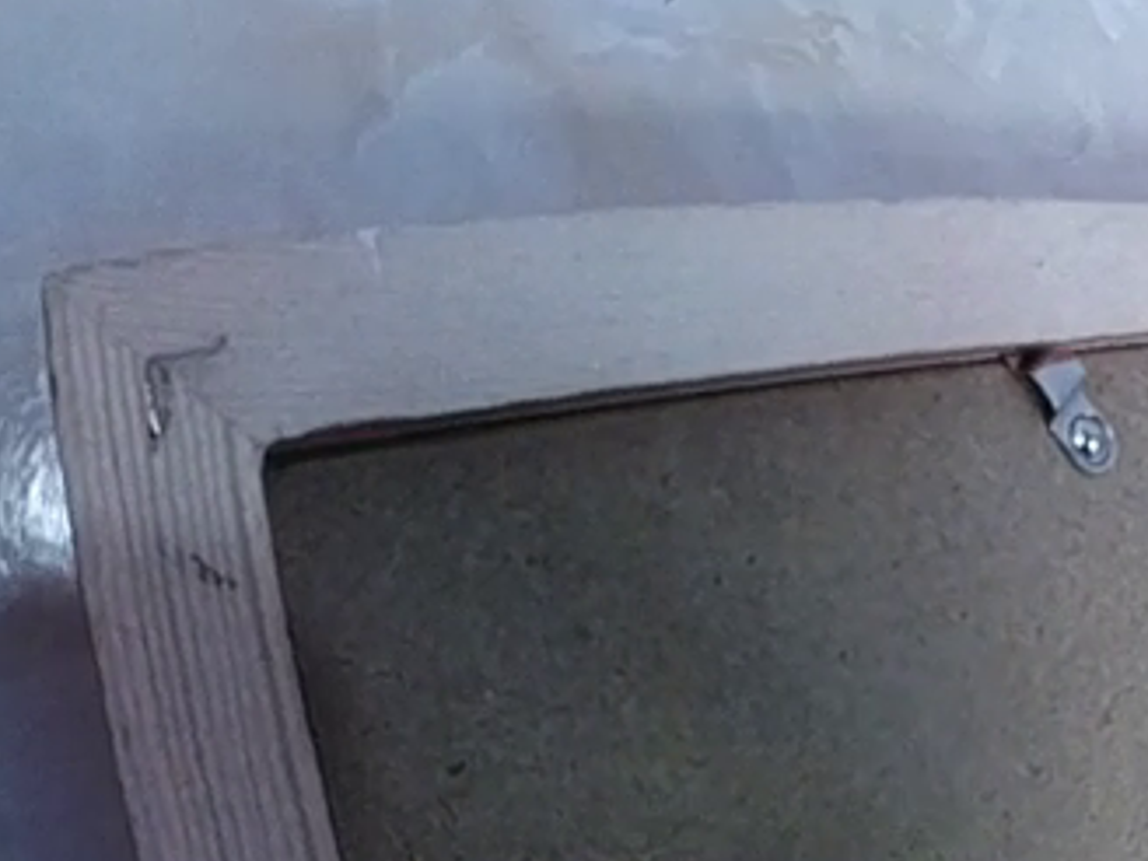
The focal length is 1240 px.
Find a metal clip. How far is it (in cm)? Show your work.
Position in the image: (1083, 432)
Edges: (1044, 356), (1102, 472)
Apparent size = sqrt((1102 - 1044)^2 + (472 - 356)^2) = 130 px
Real size ≈ 1.7 cm
Distance from the camera = focal length * real size / apparent size = 1240 * 1.7 / 130 = 16.2 cm
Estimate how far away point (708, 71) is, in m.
0.129
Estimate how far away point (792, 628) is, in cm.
12.8
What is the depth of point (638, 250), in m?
0.117
